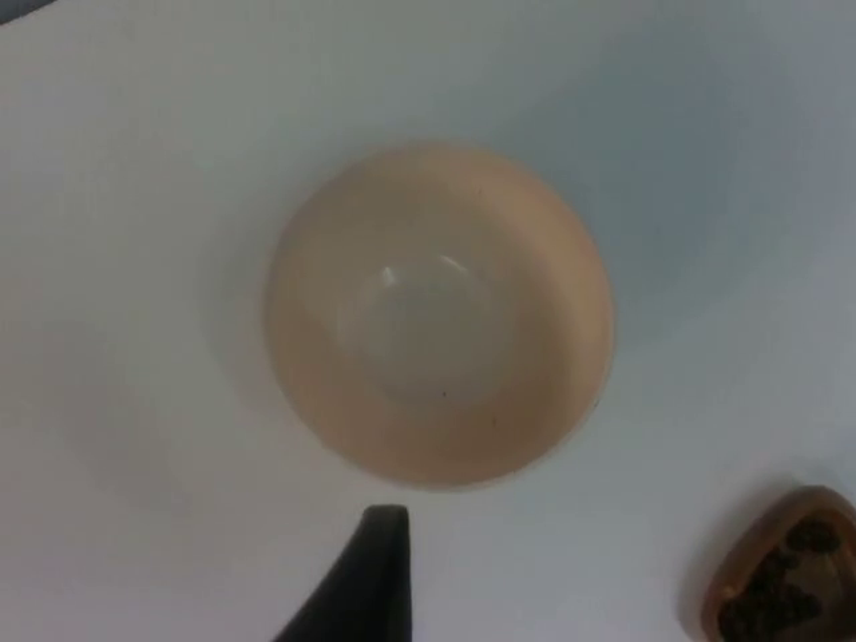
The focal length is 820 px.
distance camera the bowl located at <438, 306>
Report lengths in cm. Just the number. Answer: 40.1
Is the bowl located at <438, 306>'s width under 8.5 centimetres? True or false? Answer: False.
